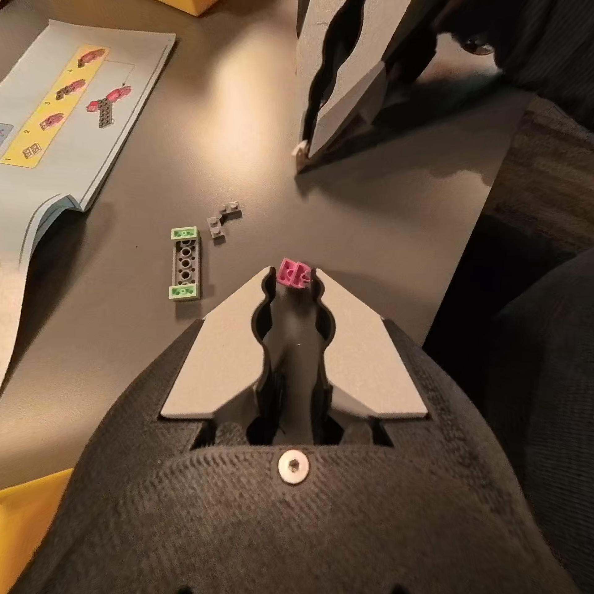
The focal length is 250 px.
The spot at (557, 335) lies at roughly 0.162 m from the camera.
Seen from the camera, the spot at (161, 295) lies at a depth of 0.156 m.
Relative to the camera, the spot at (540, 353) sits at a depth of 0.166 m.
Of the spot at (471, 296) and the spot at (423, 580), the one farther from the camera is the spot at (471, 296).
Along the camera's viewing axis, the spot at (172, 303) is 0.154 m out.
The camera is separated from the spot at (438, 224) by 0.174 m.
